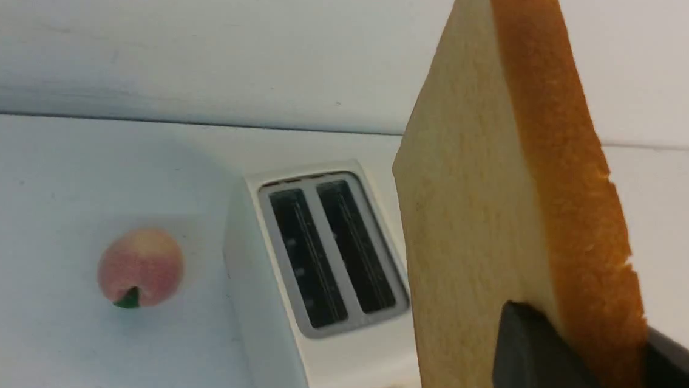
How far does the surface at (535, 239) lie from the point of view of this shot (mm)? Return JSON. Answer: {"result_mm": 101}
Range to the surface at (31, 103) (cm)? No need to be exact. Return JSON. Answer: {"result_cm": 64}
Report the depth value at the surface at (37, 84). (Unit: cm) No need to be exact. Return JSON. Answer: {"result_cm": 62}
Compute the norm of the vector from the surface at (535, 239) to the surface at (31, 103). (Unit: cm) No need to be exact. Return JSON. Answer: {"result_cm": 68}
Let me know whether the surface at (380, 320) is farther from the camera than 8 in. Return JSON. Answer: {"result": true}
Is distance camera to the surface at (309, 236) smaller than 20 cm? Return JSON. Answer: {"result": false}
